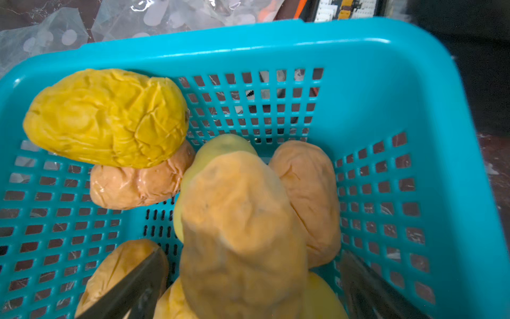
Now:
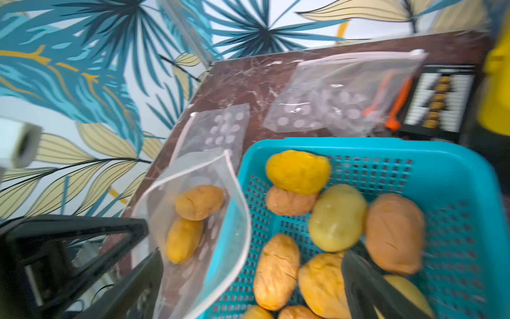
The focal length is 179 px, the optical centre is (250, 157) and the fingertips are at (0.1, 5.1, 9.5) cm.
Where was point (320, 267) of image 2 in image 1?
[183, 299]
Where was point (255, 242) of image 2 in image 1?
[80, 271]
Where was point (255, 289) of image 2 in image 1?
out of view
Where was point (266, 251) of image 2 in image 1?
[86, 293]
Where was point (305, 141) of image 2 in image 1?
[124, 47]
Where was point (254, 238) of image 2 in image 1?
[75, 264]
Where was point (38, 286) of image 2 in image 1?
out of view
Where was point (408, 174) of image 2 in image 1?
[317, 100]
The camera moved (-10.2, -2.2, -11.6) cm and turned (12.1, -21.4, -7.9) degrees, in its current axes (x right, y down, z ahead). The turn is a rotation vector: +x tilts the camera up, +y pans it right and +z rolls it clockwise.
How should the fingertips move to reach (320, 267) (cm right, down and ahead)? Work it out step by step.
Match in image 1: (183, 299)
Lens distortion: small
Corrected for the turn = (183, 299) rotated by (-12.1, 21.4, 7.9) degrees = (223, 347)
Disparity in x = 223 - 320 = -97 px
Pixels from centre = 223 - 250 = -27 px
Depth = (focal length × move right - pixels from centre × move ahead) / disparity = (179 × (-10.2) - (-27) × (-11.6)) / (-97) = (-1825.8 - 313.2) / (-97) = -2139 / (-97) = 22.1 cm
Right of the camera ≈ 8.7 cm
Down from the camera ≈ 12.6 cm
From the fingertips = (right, down, depth) - fingertips = (8.7, 12.6, 22.1) - (0.1, 5.1, 9.5) = (8.6, 7.5, 12.6) cm
Between the fingers? no
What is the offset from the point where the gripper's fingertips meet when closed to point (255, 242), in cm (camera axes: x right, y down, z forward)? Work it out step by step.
Match in image 1: (80, 271)
Lens distortion: small
Corrected for the turn = (80, 271) rotated by (-12.1, 21.4, 7.9) degrees = (151, 275)
Disparity in x = 151 - 255 = -104 px
Pixels from centre = 151 - 250 = -99 px
Depth = (focal length × move right - pixels from centre × move ahead) / disparity = (179 × (-10.2) - (-99) × (-11.6)) / (-104) = (-1825.8 - 1148.4) / (-104) = -2974.2 / (-104) = 28.6 cm
Right of the camera ≈ 0.7 cm
Down from the camera ≈ 12.8 cm
From the fingertips = (right, down, depth) - fingertips = (0.7, 12.8, 28.6) - (0.1, 5.1, 9.5) = (0.6, 7.7, 19.1) cm
Between the fingers? no
